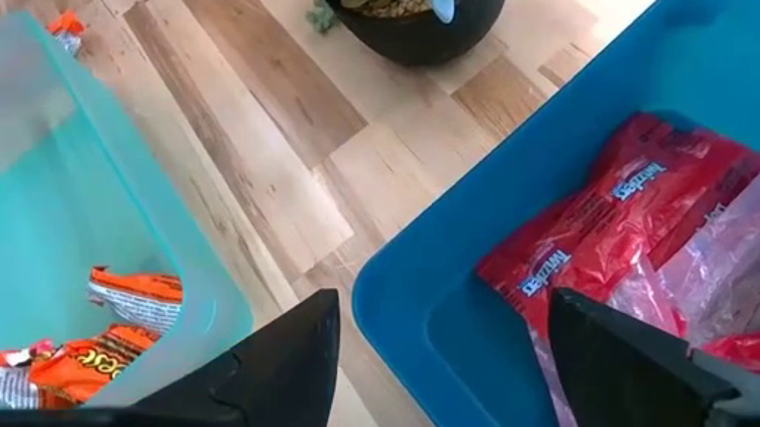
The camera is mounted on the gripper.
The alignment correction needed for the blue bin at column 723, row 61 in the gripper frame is 11.6 centimeters to the right and 5.1 centimeters up.
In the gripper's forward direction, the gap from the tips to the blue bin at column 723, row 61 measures 10.6 centimeters.
